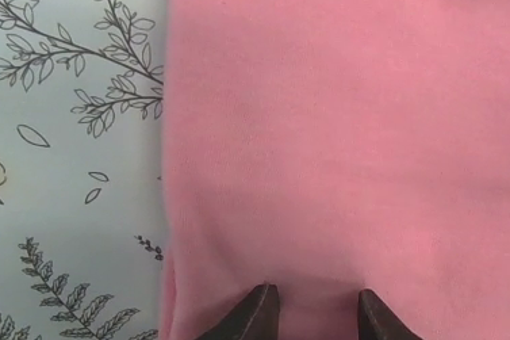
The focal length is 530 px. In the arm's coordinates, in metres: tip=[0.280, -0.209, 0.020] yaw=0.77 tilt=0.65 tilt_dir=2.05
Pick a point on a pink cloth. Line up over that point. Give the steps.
Pink cloth: at (453, 110)
Going straight down, the gripper lands at: (312, 299)
Gap right in the picture ≈ 0.037 m
Gap up in the picture ≈ 0.052 m
Picture right, in the arm's axes = (cos(yaw), sin(yaw)) = (cos(0.77), sin(0.77)) = (0.718, 0.696)
Picture up, in the arm's axes = (-sin(yaw), cos(yaw)) = (-0.696, 0.718)
Move = gap right · picture right + gap up · picture up = 0.037 · (0.718, 0.696) + 0.052 · (-0.696, 0.718) = (-0.010, 0.063) m
Target = tip + move = (0.280, -0.209) + (-0.010, 0.063) = (0.270, -0.146) m
Distance to move = √((-0.010)² + 0.063²) = 0.064 m
Lined up already (within 0.02 m)? 0.064 ≥ 0.02, so no
